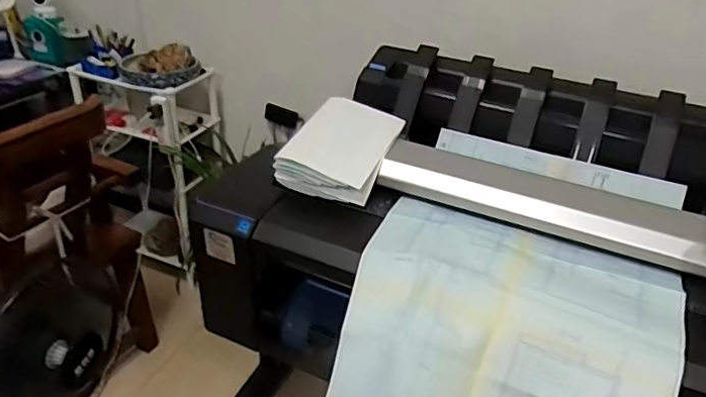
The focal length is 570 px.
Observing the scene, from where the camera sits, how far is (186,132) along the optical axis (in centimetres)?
201.5

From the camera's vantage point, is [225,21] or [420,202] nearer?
[420,202]

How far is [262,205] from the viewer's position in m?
1.332

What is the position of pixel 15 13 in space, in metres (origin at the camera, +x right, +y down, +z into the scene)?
(-1.204, -0.661, 2.043)

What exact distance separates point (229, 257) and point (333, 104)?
45.4 cm

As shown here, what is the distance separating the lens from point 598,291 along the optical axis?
1.048m

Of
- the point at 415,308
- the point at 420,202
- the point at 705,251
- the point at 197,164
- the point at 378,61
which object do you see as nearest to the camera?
the point at 415,308

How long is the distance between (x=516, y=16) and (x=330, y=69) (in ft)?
2.378

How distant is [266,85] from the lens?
83.36 inches

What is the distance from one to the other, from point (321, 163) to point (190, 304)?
1106 millimetres

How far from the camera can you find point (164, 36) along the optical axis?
2087 millimetres

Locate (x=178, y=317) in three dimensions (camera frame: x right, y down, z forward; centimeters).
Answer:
(-65.3, 44.7, 212.4)

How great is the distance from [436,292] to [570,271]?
0.894 ft

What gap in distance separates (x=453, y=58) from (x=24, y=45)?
1.622 m

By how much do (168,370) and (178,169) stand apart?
706 millimetres

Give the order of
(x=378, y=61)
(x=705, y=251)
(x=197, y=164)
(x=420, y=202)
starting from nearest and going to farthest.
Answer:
(x=705, y=251), (x=420, y=202), (x=378, y=61), (x=197, y=164)

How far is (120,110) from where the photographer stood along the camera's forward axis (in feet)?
7.368

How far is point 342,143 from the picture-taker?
133.5 cm

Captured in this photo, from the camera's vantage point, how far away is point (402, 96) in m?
1.556

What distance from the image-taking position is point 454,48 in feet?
5.228

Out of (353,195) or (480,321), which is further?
(353,195)

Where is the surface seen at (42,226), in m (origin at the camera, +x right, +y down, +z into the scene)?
(-0.826, 0.075, 1.517)

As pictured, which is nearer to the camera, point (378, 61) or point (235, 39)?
point (378, 61)
